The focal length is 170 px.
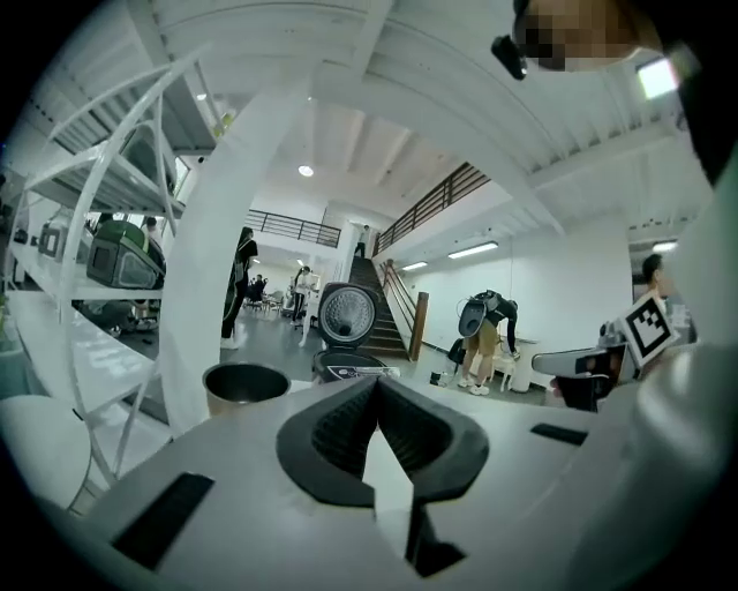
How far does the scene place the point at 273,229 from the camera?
5.28m

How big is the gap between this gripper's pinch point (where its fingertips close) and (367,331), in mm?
654

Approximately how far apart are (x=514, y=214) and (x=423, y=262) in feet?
8.90

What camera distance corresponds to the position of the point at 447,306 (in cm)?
392.0

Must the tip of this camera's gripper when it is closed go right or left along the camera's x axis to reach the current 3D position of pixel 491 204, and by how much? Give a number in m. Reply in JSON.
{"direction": "right", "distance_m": 1.530}

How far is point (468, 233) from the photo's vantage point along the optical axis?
2.86m

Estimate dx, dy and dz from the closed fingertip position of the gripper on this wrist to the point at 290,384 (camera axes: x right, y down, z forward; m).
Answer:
(-0.243, 0.208, 0.321)

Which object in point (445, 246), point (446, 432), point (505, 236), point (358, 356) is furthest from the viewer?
point (445, 246)

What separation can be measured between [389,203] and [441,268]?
363.0cm

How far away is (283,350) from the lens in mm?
2311

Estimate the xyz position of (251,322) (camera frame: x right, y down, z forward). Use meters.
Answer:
(-2.540, 0.628, 3.188)

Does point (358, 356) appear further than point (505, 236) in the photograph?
No

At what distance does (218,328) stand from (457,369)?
127.57 inches

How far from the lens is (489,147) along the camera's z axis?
1.12 m

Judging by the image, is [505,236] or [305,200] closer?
[505,236]

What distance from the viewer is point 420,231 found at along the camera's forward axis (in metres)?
3.63

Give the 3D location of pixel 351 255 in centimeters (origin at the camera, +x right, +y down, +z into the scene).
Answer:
(-35.1, -59.9, 274.5)

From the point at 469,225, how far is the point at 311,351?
323.1 centimetres

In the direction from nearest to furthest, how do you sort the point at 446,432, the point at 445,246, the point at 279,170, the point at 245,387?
the point at 446,432
the point at 245,387
the point at 445,246
the point at 279,170

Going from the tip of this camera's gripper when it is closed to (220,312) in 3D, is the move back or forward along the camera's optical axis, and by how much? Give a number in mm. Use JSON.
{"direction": "forward", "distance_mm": 617}

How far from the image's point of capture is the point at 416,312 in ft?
10.21

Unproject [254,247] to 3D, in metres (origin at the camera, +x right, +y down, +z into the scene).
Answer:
(-1.536, -0.586, 1.955)

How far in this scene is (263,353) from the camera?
201.6 centimetres

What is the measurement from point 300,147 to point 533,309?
7193 millimetres

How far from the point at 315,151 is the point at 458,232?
5142 mm

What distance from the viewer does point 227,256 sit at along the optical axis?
0.70 metres

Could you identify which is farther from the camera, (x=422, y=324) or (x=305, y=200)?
(x=305, y=200)
